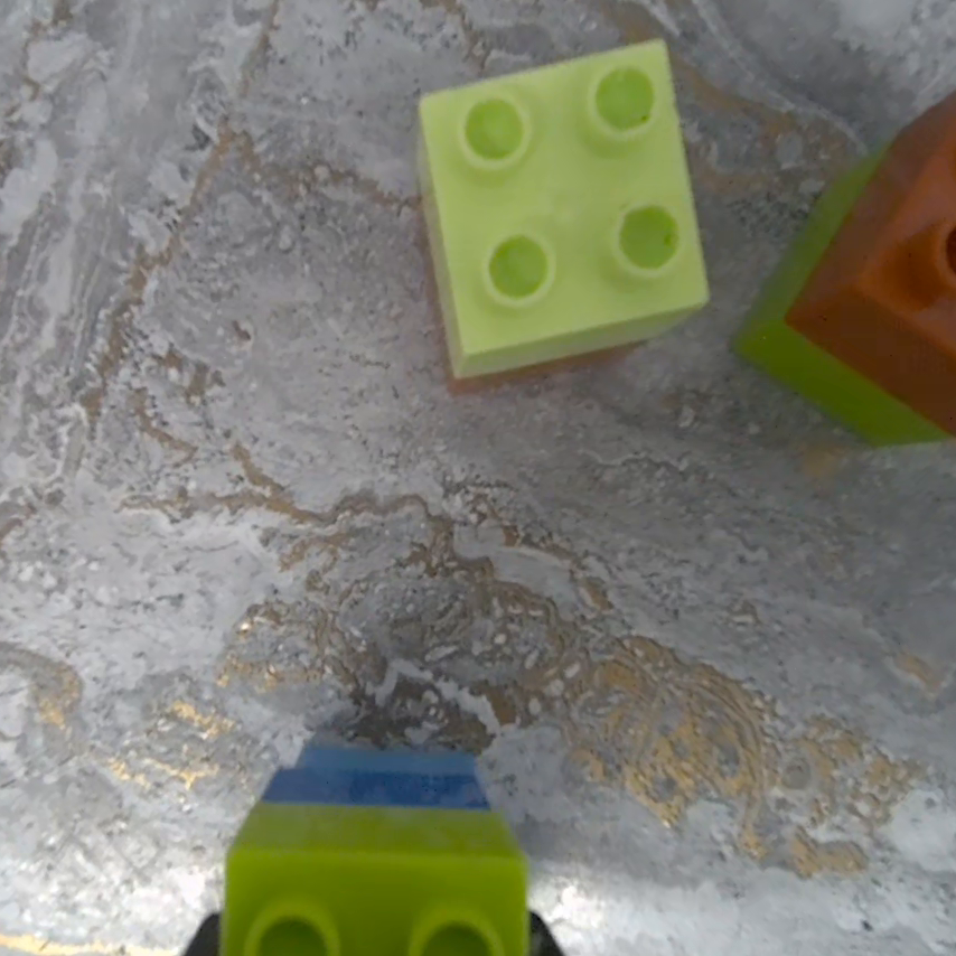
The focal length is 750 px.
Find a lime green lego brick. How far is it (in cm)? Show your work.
Position in the image: (556, 187)
Edges: (428, 233), (690, 186)
Size in the image = √((690 − 428)² + (233 − 186)²) = 266 px
Physical size ≈ 3.3 cm
Distance from the camera = focal length × physical size / size in the image = 750 × 3.3 / 266 = 9.3 cm
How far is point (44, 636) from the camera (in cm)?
13.9
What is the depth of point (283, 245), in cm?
13.5
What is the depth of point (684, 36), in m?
0.131
